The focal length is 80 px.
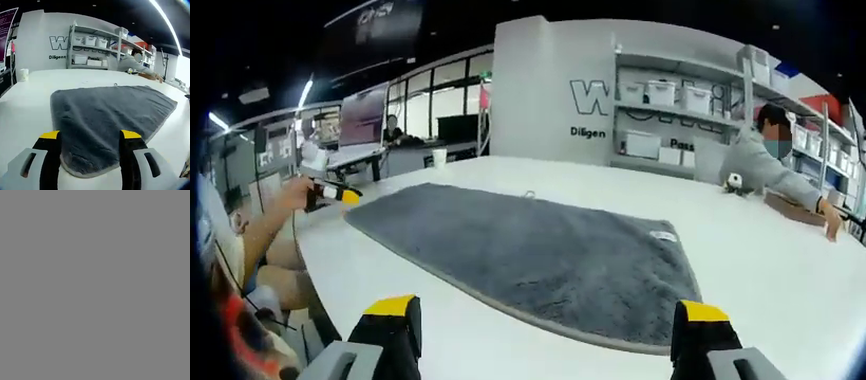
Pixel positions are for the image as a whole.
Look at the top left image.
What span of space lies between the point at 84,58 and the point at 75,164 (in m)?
2.472

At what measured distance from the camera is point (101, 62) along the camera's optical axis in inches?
101.62

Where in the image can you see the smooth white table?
(16, 115)

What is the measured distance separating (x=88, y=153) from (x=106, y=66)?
282.1 centimetres

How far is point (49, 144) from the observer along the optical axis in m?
0.067

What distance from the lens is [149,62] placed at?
132.68 inches

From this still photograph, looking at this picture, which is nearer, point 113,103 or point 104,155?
point 104,155

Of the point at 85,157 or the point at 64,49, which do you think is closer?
the point at 85,157

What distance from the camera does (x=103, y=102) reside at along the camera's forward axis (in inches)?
11.10

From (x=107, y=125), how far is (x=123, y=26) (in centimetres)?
392.6

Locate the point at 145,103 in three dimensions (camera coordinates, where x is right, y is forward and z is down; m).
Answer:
(0.216, 0.314, 0.034)

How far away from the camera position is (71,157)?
10.2 centimetres

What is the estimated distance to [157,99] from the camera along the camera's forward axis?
36.4cm

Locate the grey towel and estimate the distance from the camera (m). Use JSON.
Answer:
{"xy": [107, 115], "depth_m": 0.219}

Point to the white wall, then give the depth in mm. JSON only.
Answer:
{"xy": [36, 35], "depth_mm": 1528}

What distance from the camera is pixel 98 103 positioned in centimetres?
26.9

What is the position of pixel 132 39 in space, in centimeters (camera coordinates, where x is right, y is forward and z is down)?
(149.6, 250.5, -214.5)

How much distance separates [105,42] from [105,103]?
237.4 cm

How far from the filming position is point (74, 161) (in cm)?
9.6

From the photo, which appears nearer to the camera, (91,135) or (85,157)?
(85,157)
